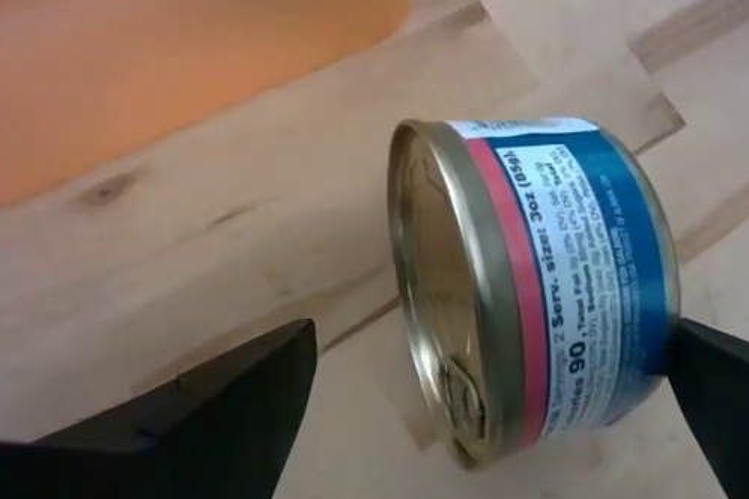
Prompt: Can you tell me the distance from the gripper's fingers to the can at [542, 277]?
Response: Approximately 2.8 centimeters.

